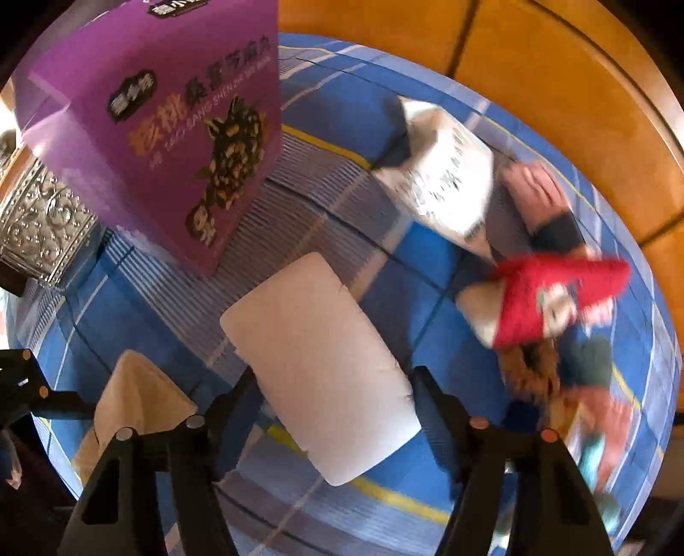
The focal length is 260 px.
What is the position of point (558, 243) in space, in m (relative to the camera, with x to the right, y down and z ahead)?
(0.142, -0.035, 0.120)

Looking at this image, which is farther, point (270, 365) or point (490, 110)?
point (490, 110)

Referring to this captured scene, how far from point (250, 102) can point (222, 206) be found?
0.173 feet

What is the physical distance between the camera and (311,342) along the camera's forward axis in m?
0.110

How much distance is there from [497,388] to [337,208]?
0.140 metres

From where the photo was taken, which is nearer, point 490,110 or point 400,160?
point 400,160

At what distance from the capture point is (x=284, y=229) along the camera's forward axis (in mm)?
142

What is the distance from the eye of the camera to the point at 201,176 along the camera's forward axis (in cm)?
8.7

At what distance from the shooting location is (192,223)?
0.096m

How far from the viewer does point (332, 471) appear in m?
0.097

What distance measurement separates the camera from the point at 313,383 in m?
0.106

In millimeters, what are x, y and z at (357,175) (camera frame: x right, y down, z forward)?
(13, -78, 155)

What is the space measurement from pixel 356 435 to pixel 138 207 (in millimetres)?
120

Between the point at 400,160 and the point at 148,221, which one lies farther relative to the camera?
the point at 400,160

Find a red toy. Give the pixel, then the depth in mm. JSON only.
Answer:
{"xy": [552, 295], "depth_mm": 100}

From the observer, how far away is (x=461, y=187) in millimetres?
121

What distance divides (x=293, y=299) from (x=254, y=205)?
0.071 m

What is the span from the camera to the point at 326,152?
0.159 m
